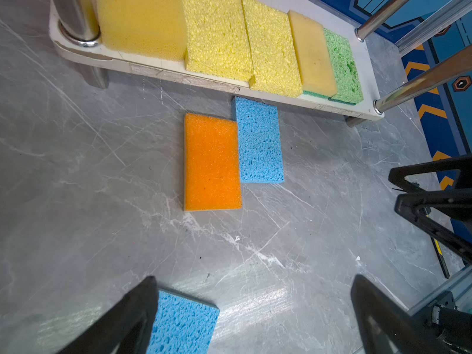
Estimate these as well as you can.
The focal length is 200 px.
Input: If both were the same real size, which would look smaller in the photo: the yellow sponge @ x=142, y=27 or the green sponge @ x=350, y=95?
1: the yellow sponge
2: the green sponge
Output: 2
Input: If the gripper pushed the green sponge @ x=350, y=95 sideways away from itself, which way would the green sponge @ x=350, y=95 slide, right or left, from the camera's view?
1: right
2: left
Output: 1
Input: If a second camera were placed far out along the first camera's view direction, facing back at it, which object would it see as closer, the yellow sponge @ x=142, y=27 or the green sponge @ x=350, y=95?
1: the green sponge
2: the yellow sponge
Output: 1
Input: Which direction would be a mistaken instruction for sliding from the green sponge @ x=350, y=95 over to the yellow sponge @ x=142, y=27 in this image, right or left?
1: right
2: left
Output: 1
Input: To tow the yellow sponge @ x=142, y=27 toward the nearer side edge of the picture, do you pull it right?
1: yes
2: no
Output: 2
